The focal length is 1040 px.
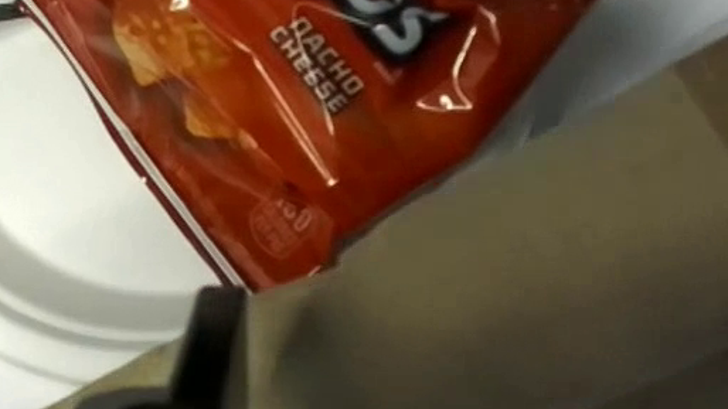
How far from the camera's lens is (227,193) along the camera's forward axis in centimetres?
28.7

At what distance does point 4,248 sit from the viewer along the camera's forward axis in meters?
0.313

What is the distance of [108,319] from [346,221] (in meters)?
0.082

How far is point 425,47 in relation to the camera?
0.251 metres

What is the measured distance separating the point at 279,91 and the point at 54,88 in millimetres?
101

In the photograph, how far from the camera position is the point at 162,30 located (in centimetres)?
27.0

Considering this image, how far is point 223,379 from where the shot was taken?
0.129 meters

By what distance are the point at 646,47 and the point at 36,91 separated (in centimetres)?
18.5

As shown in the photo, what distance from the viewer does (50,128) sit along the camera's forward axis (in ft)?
1.052

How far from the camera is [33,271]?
1.017 ft

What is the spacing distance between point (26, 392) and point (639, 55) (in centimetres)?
20.6

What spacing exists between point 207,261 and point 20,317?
0.059 metres

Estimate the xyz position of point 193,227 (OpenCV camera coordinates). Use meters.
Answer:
(-0.048, 0.006, 0.291)

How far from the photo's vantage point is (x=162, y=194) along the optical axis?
11.64 inches

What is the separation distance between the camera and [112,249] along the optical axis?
310 mm

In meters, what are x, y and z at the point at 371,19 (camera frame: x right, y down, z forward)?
(0.002, -0.045, 0.250)

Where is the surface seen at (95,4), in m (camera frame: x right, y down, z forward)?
(-0.076, -0.057, 0.291)
